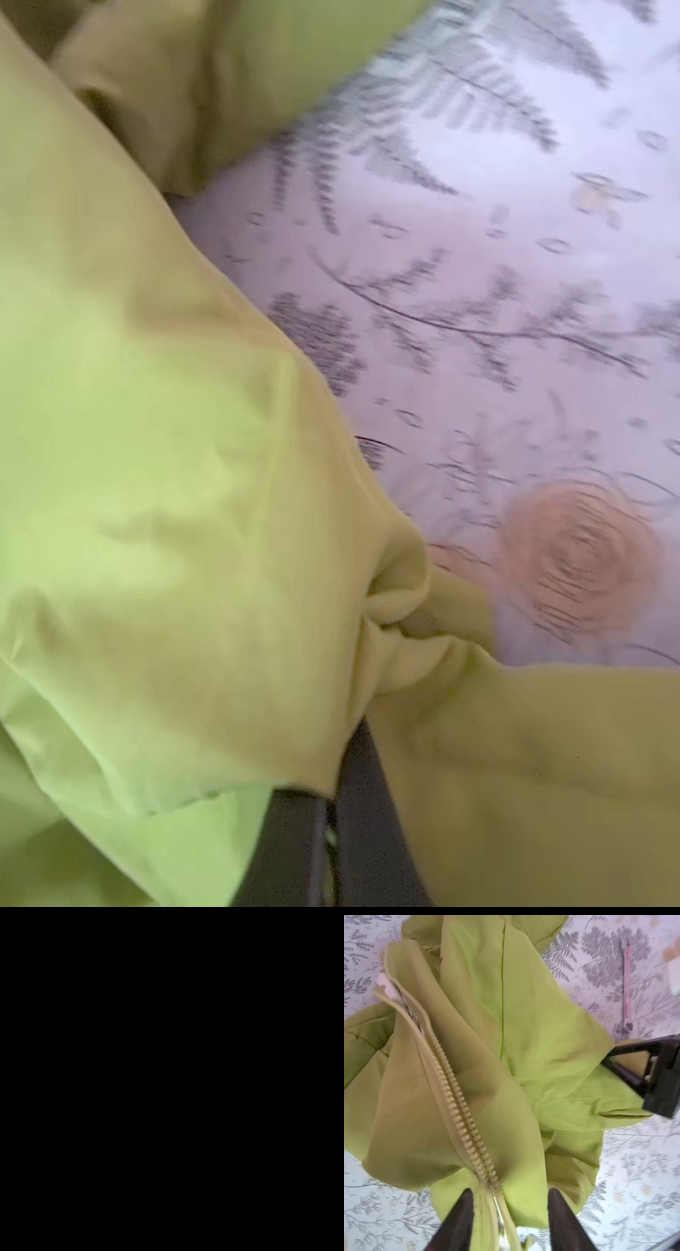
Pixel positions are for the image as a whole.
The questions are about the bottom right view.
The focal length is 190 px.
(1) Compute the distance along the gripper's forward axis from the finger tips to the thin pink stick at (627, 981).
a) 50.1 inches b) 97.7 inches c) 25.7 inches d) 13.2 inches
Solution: d)
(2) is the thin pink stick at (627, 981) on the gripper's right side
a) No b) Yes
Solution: b)
